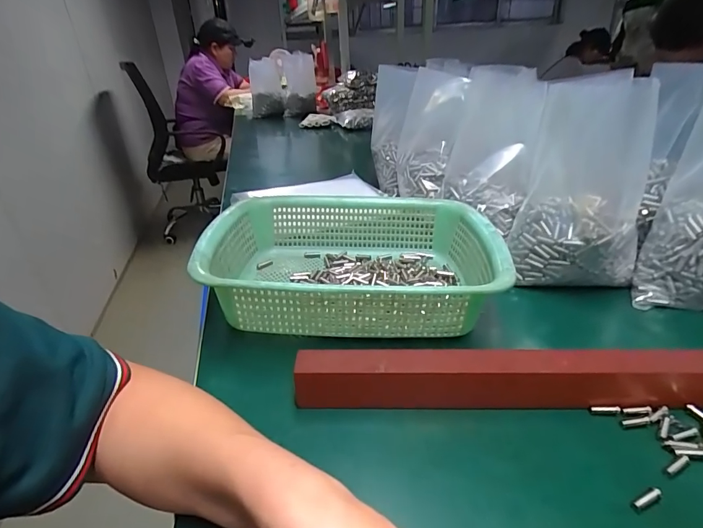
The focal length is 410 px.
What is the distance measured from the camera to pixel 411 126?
711mm

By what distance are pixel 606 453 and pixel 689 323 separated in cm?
23.8

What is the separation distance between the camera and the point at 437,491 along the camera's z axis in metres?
0.264

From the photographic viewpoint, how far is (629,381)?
0.998ft

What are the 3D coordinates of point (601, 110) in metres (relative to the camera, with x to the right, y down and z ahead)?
(0.277, -0.170, 0.452)

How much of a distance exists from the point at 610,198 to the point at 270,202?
0.410 m

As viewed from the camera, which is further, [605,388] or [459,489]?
[605,388]

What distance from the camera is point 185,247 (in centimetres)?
241.1

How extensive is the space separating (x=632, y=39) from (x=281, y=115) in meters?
1.158

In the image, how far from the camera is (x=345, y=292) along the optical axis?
1.117 ft

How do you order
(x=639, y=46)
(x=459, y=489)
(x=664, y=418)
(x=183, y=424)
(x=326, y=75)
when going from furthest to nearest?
(x=326, y=75), (x=639, y=46), (x=664, y=418), (x=459, y=489), (x=183, y=424)

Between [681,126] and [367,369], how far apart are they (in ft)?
1.454

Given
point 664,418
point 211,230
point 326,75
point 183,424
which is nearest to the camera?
point 183,424

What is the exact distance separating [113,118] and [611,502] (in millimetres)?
2390

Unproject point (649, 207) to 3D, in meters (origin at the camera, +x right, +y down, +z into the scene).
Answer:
(0.353, -0.066, 0.484)

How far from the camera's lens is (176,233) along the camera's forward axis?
8.033ft

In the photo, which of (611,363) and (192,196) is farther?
(192,196)

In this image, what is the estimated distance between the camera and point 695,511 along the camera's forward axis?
241mm

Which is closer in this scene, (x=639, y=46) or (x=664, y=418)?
(x=664, y=418)

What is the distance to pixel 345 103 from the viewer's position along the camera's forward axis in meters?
1.505

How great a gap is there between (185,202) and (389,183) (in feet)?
6.344

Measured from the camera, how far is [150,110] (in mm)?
2031

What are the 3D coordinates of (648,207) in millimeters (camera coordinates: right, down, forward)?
(353, -66, 483)
